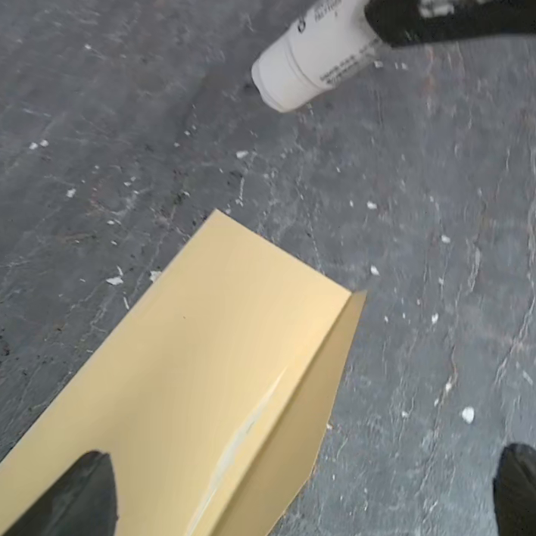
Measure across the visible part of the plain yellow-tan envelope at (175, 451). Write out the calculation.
True size ≈ 12.9 cm
Endpoints: (75, 376), (273, 525)
Apparent size = √((273 − 75)² + (525 − 376)²) = 248 px
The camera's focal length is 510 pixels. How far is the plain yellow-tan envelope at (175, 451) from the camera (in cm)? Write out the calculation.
Depth = focal length × true size / apparent size = 510 × 12.9 / 248 = 26.5 cm
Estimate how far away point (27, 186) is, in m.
0.354
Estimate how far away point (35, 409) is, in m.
0.273
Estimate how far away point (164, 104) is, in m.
0.413
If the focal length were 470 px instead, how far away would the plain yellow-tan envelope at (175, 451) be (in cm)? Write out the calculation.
Depth = focal length × true size / apparent size = 470 × 12.9 / 248 = 24.4 cm
